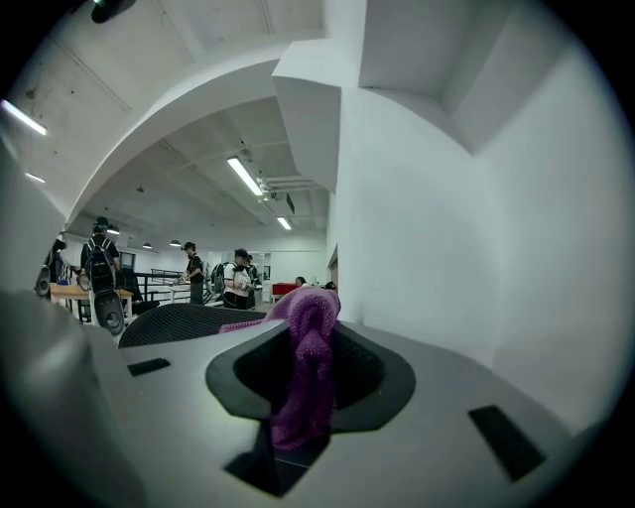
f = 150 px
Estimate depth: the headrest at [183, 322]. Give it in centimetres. 15.6 cm
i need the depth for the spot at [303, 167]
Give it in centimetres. 57.5 cm
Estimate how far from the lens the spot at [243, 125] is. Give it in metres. 1.752 m
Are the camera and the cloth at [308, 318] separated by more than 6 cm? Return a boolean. True
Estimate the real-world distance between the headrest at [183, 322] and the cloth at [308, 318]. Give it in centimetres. 19.9 cm
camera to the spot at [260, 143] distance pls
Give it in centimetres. 214.3 cm
